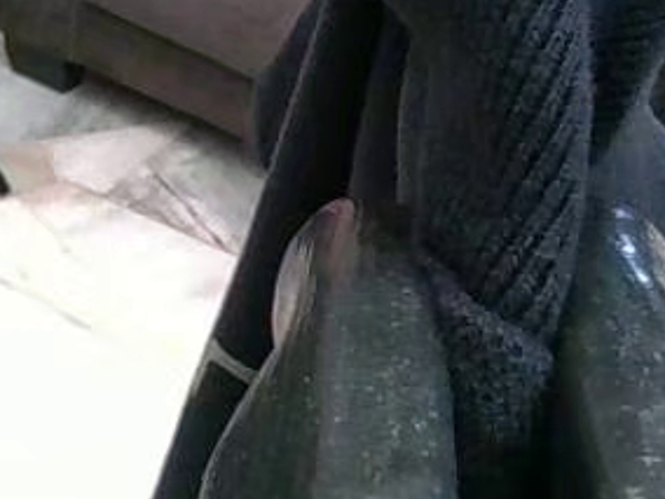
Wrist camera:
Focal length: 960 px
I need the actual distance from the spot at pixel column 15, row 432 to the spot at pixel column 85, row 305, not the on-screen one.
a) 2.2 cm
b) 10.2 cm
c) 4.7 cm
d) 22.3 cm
d

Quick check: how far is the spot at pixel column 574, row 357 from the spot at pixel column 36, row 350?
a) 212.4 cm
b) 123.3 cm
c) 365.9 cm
b

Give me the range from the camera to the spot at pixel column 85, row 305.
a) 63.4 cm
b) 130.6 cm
b

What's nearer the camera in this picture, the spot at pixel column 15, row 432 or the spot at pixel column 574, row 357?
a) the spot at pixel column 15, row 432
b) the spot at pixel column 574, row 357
b

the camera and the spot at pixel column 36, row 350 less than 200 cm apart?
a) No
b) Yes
b

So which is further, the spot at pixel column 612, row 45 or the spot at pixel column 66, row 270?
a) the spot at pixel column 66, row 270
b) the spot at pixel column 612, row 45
a

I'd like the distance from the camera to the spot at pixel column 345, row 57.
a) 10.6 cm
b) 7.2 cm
a

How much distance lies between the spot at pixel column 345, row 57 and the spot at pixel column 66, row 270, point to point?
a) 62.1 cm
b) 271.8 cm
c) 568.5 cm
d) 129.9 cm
d

